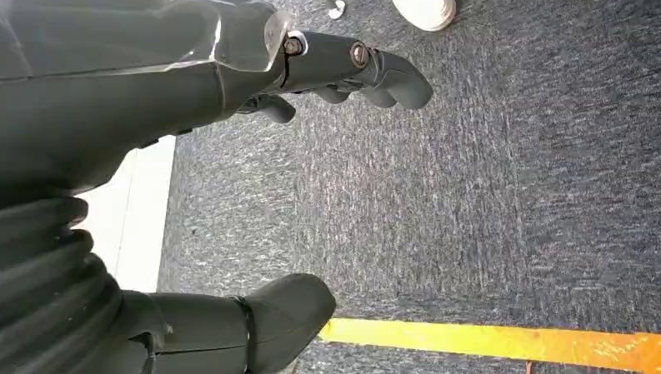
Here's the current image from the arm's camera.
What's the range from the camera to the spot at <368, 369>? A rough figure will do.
0.64 metres.
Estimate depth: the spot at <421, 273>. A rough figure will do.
0.61 metres.
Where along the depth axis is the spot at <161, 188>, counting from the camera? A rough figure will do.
1.13 metres.
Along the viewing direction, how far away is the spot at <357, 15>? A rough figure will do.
0.83 metres.
